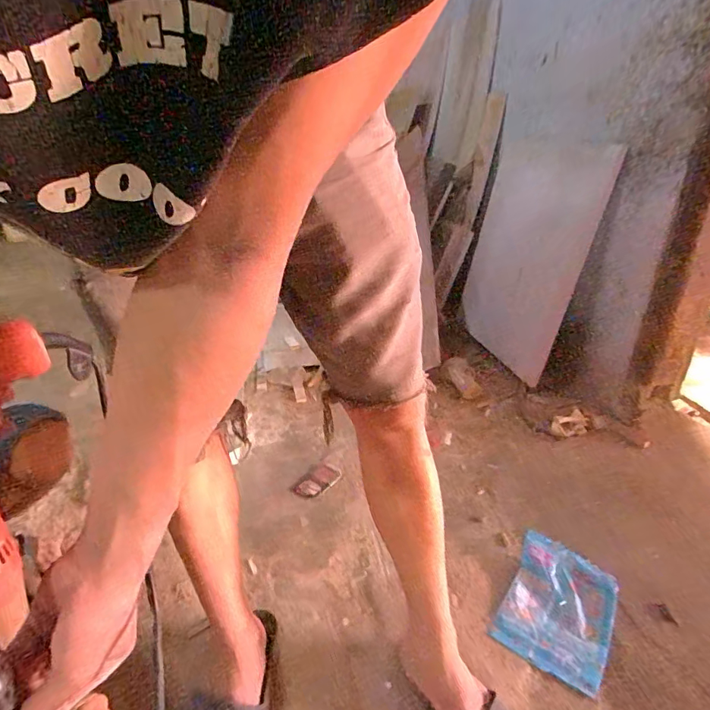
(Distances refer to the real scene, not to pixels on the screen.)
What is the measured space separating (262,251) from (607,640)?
82.2 centimetres

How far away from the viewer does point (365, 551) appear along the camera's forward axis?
2.889ft

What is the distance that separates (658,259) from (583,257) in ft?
0.573

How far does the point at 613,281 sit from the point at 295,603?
105.2cm

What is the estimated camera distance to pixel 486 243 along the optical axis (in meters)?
1.579

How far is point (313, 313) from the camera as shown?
0.483 meters

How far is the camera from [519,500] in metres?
0.995

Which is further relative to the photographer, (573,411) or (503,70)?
(503,70)

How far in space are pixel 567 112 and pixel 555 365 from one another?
704 millimetres

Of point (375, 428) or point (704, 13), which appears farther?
point (704, 13)

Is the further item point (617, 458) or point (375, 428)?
point (617, 458)

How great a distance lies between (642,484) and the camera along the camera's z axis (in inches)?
40.44

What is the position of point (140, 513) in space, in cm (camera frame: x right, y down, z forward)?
(-14.5, 10.7, 30.2)

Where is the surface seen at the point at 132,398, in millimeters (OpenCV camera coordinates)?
(-144, 28, 290)

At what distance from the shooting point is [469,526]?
921 mm

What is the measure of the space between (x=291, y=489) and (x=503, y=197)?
115.0 cm

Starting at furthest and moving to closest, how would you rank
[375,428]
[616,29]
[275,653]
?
[616,29]
[275,653]
[375,428]

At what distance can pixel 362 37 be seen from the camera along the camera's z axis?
0.531 feet

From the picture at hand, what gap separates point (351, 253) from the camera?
44.1cm

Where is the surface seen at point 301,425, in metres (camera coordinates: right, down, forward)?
(-0.147, 0.192, 1.228)

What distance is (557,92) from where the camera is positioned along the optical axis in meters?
1.279

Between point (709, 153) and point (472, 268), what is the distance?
0.798 meters

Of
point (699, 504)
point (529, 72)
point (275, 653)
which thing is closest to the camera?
point (275, 653)
